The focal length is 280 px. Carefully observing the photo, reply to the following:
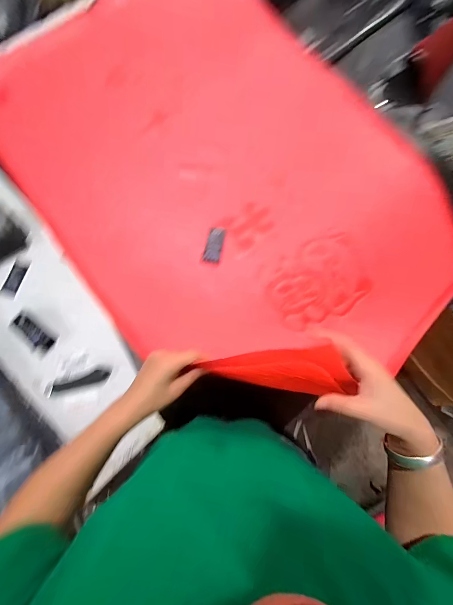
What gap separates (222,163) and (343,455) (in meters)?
1.39

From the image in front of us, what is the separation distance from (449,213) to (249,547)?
2.414 feet

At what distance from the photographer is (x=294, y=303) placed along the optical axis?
568mm

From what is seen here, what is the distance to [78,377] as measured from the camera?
65.2cm

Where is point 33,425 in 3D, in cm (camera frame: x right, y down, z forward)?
(-41.1, 26.2, 59.8)

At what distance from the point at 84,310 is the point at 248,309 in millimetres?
398

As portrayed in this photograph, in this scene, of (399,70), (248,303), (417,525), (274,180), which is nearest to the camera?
(417,525)

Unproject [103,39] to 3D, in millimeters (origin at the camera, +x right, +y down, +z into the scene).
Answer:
(-310, -661, 704)

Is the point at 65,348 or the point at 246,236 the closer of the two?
the point at 246,236

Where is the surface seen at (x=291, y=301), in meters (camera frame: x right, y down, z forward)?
(0.131, -0.002, 0.568)

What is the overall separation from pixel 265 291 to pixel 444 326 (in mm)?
701

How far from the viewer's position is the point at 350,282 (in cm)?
60.0

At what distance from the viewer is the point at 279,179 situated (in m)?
0.64

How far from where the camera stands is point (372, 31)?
87.9cm

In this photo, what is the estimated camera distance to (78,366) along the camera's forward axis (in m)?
0.66

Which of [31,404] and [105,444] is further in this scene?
[31,404]

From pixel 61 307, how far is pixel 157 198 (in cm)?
34.5

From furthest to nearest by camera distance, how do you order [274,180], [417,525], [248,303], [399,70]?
[399,70], [274,180], [248,303], [417,525]

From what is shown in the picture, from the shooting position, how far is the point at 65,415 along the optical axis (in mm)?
626

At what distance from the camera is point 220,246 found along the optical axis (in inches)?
23.39

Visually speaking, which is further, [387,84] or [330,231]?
[387,84]

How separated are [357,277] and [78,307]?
0.65 metres

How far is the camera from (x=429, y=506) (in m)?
0.32
